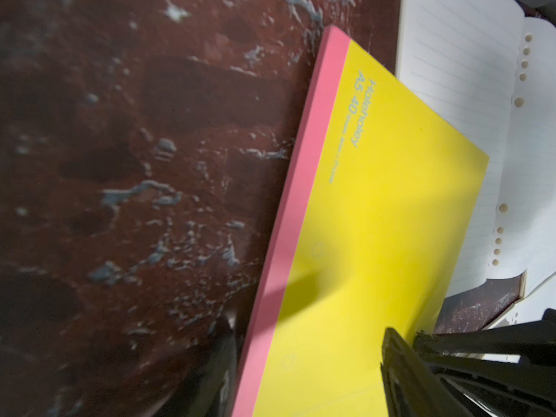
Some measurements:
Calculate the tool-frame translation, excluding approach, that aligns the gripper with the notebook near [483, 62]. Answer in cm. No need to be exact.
12 cm right; 9 cm up
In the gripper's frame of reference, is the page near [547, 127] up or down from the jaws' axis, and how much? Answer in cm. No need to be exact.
4 cm up
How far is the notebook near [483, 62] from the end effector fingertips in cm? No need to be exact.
20 cm
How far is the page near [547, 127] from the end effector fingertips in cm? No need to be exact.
32 cm
